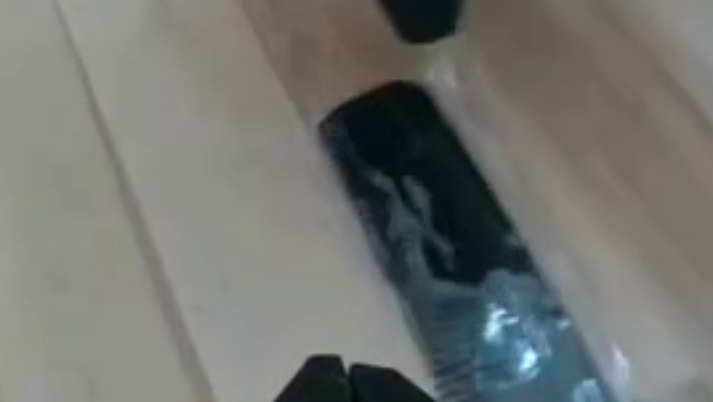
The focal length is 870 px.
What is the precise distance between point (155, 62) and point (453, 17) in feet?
0.258

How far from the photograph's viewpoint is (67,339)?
184 millimetres

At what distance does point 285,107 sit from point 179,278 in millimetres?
50

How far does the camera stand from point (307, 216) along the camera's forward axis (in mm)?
194

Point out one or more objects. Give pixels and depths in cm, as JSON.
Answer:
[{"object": "bar", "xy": [493, 336], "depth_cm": 17.7}]

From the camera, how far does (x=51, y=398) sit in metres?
0.177

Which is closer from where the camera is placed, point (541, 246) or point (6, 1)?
point (541, 246)

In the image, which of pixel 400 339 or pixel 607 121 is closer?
pixel 400 339

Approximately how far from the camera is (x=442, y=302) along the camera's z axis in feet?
0.595

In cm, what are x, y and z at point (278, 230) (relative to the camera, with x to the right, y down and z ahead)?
(-1.8, 0.7, 19.3)

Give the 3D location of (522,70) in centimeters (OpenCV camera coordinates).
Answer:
(3.8, -3.0, 21.0)

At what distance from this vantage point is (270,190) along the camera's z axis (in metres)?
0.199

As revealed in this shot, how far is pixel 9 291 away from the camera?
7.52 inches

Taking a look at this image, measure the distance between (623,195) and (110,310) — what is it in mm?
114

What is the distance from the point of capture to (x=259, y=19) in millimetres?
225

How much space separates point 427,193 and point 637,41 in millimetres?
63

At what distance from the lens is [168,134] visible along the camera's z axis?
20.9 cm

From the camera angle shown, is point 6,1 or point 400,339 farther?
point 6,1
